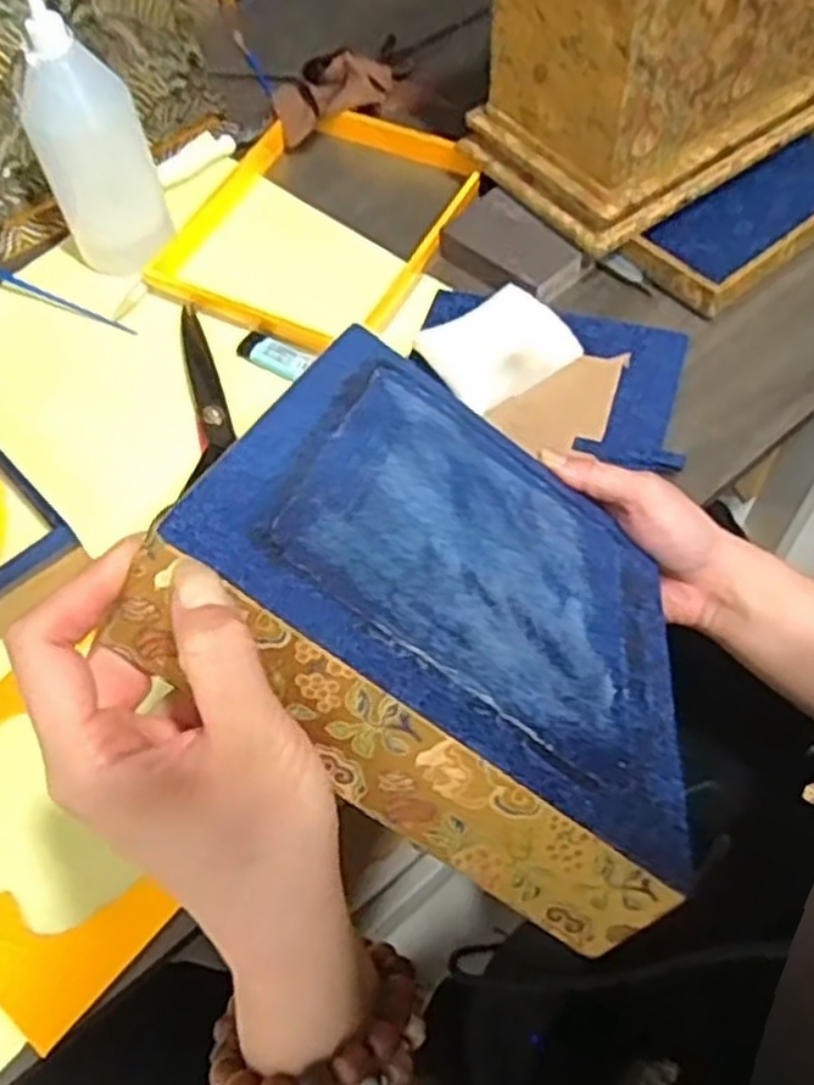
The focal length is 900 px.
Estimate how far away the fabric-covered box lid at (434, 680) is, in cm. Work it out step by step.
Opposite edges: (147, 533), (690, 891)
Actual size ≈ 27.7 cm
Apparent size = √((690 − 147)² + (891 − 533)²) = 650 px
Depth = focal length × actual size ÷ apparent size = 900 × 27.7 ÷ 650 = 38.4 cm
